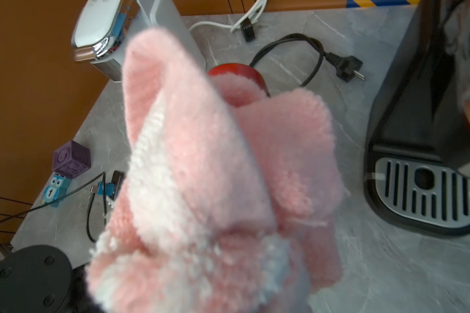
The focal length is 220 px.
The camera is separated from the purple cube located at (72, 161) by 51 centimeters.
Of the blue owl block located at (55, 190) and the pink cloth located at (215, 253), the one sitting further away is the blue owl block.
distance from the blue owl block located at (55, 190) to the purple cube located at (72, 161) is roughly 9 centimeters
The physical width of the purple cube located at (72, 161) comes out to 9 centimeters.
